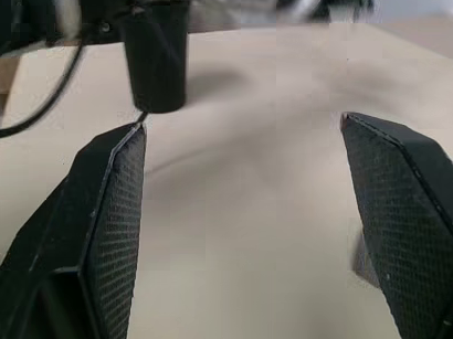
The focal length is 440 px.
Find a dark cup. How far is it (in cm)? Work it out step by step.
Position in the image: (155, 33)
Edge pixels: (126, 57), (186, 57)
Span in the image = 186 - 126 = 60 px
True span ≈ 6.1 cm
Depth = focal length × true span / span in the image = 440 × 6.1 / 60 = 44.7 cm
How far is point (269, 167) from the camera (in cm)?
36.2
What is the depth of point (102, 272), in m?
0.065
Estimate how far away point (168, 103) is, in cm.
45.7
